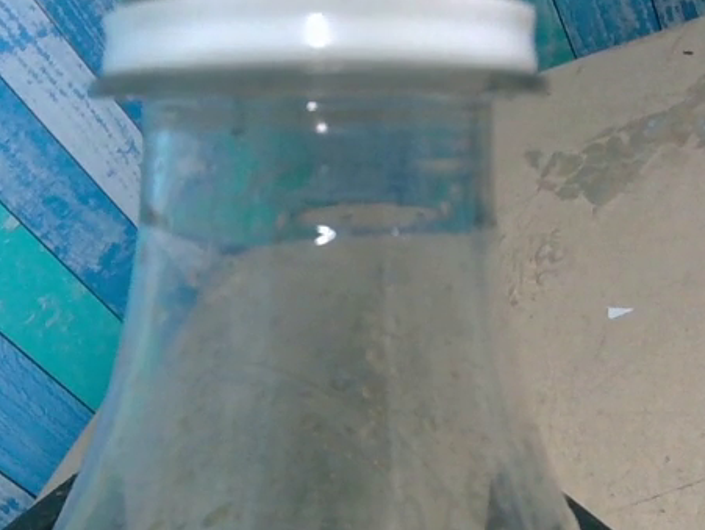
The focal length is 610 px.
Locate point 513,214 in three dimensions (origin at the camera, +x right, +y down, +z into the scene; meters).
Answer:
(0.122, -0.038, 0.479)

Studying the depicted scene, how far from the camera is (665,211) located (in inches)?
15.79

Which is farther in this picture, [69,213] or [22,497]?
[69,213]

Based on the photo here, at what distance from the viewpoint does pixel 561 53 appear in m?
0.68

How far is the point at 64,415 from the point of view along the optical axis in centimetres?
57.2

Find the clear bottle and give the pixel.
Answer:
(313, 424)

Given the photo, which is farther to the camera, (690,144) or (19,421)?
(19,421)

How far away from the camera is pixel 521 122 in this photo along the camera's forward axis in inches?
22.79

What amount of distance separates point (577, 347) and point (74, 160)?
529 millimetres

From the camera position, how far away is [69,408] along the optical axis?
576 mm

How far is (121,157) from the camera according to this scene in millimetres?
677

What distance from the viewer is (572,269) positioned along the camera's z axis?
0.40 m

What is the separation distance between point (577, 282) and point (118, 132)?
0.52 meters

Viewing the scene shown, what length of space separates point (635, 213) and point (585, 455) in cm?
18.1

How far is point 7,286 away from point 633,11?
0.67 m

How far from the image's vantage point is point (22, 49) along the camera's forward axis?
1.979 feet

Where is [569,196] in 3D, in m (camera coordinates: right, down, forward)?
(0.158, -0.050, 0.462)

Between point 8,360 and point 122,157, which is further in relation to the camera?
point 122,157
